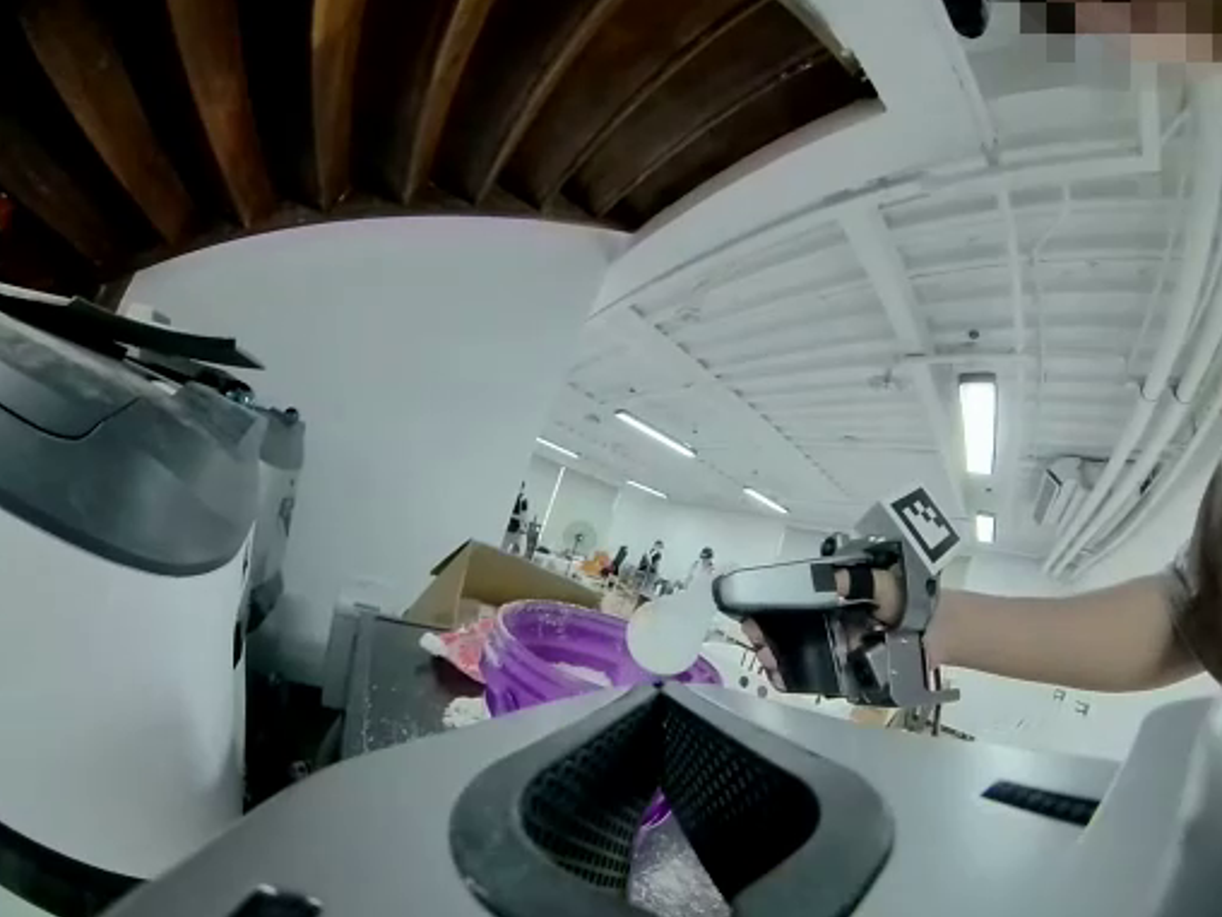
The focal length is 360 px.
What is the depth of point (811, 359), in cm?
233.7
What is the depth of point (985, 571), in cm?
395.5
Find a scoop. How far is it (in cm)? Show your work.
Pixel: (665, 634)
Opposite edges: (630, 656), (715, 611)
Size in pixels = sqrt((715 - 630)^2 + (656 - 611)^2) = 96 px
Actual size: about 6.0 cm
Distance = focal length * actual size / size in pixels = 360 * 6.0 / 96 = 22.5 cm
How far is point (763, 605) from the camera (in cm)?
21.9
